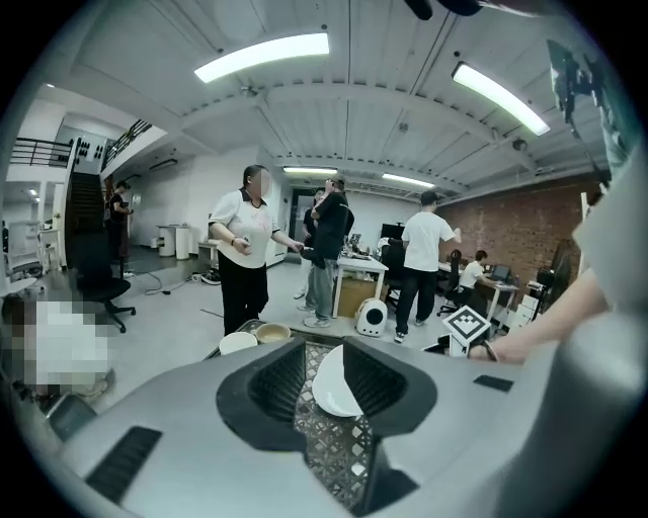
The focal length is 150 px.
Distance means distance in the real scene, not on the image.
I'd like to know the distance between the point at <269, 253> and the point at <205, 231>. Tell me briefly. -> Close to 1.71 m.
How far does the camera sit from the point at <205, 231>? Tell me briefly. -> The depth is 2.91 m.
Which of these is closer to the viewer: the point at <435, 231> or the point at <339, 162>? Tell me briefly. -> Pretty sure it's the point at <435, 231>.
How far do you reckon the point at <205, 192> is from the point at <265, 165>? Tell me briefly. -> approx 1.53 m
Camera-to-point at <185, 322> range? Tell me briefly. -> 1.29 m or so.
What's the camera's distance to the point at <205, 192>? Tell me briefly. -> Somewhere near 2.80 m.
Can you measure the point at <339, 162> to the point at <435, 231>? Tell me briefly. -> Best guess: 2.71 m.
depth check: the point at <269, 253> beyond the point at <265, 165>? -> Yes.
